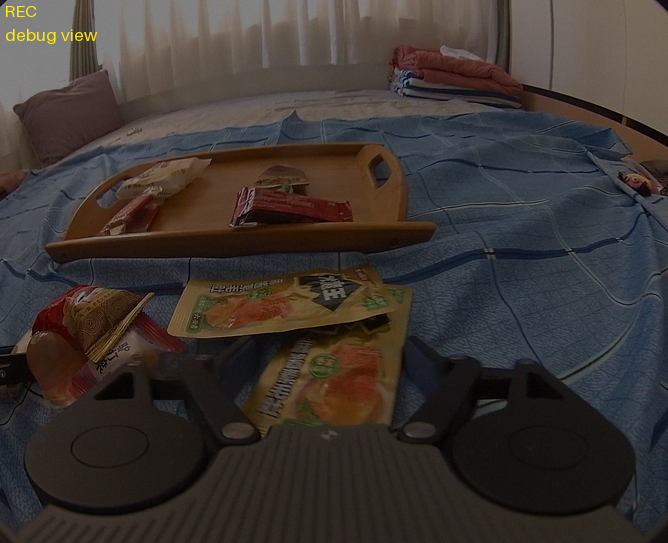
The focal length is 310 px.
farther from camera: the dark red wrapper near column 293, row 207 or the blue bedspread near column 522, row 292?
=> The dark red wrapper
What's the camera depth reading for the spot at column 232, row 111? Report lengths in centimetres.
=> 100.1 cm
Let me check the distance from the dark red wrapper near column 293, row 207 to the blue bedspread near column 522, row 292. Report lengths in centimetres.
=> 17.6 cm
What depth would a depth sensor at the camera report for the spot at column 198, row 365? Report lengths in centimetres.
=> 8.5 cm
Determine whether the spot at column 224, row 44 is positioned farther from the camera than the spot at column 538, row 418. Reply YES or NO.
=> YES
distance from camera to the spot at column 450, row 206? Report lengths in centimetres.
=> 29.2 cm
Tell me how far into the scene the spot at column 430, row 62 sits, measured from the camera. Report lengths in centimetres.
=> 100.8 cm
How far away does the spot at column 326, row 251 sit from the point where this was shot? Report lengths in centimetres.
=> 22.8 cm
